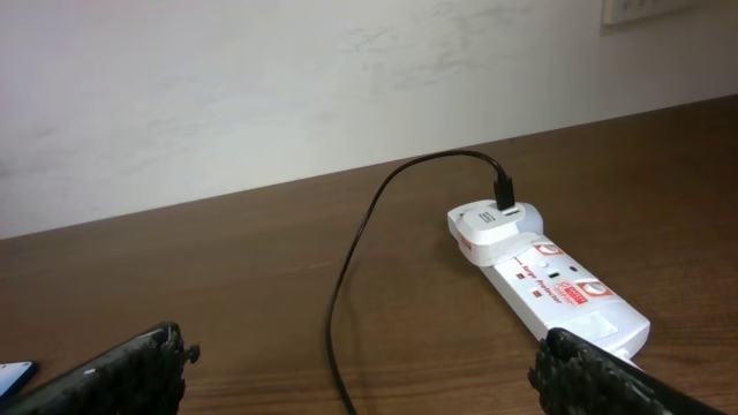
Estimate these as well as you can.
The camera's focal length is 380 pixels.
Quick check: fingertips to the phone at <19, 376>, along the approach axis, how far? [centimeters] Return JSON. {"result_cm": 18.3}
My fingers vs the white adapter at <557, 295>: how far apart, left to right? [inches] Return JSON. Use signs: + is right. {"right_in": 5.6}
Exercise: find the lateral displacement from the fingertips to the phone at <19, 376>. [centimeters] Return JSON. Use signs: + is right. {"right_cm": -33.4}
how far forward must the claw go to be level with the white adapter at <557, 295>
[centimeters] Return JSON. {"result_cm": 15.5}
